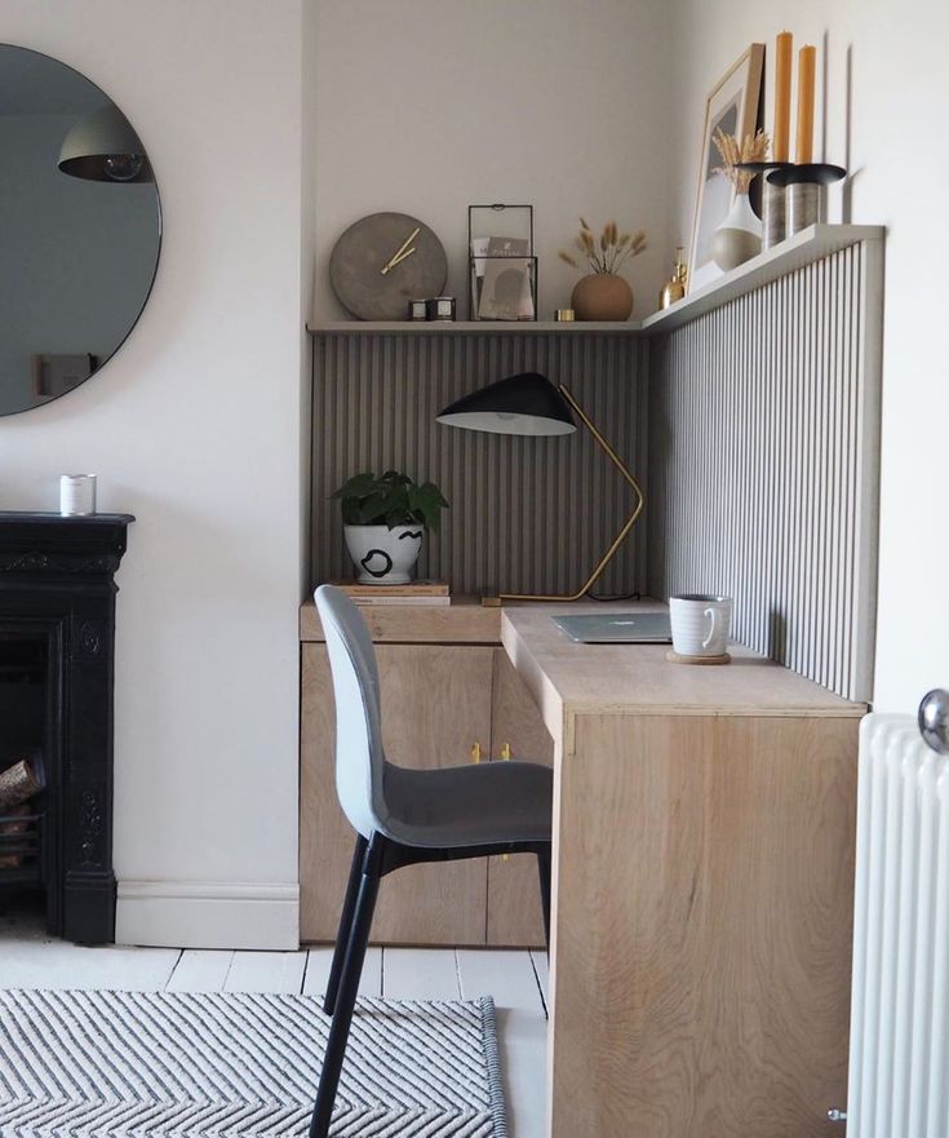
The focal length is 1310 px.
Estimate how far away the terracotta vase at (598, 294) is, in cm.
328.7
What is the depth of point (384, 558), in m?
3.154
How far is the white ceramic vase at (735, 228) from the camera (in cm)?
229.7
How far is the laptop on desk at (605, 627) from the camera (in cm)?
261.1
